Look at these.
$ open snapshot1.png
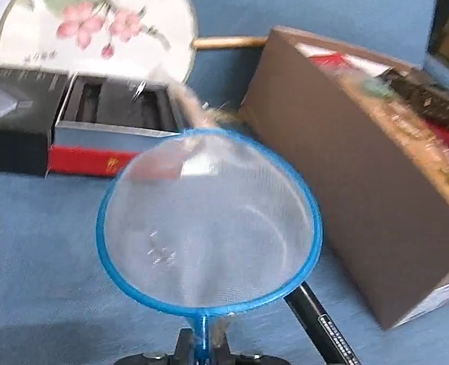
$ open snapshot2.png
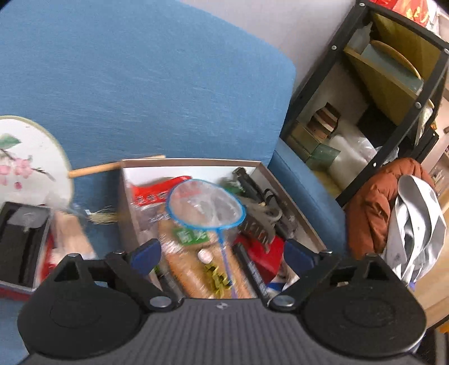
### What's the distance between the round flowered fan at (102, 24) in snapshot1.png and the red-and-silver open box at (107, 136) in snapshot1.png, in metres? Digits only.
0.147

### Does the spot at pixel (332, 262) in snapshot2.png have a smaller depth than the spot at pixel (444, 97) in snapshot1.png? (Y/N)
Y.

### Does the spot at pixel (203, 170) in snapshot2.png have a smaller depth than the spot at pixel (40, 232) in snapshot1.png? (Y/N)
N.

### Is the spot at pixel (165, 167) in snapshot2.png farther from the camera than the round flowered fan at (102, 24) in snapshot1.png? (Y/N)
N.

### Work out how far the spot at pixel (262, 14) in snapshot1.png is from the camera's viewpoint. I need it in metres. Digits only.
0.423

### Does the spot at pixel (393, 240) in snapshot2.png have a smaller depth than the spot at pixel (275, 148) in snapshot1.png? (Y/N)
Y.

